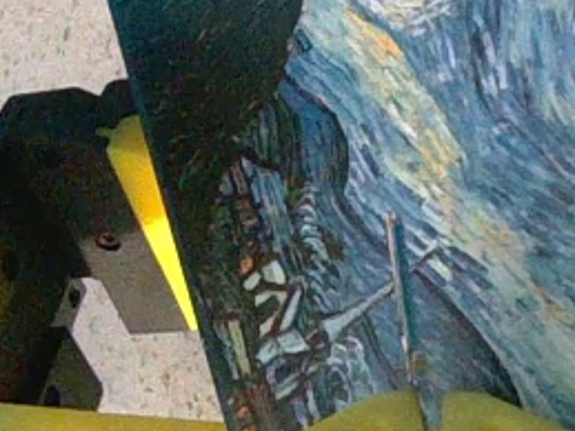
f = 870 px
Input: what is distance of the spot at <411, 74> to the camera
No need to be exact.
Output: 4 in
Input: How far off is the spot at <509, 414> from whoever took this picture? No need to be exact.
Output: 3 in
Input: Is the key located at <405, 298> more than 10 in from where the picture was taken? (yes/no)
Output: No
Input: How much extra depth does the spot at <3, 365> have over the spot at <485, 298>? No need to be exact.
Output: 3 in
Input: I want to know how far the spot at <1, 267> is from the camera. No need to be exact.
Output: 7 in
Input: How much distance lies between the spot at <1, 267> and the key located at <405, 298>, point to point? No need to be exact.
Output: 4 in
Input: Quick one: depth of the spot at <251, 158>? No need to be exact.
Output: 5 in
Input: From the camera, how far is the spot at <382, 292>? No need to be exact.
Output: 4 in
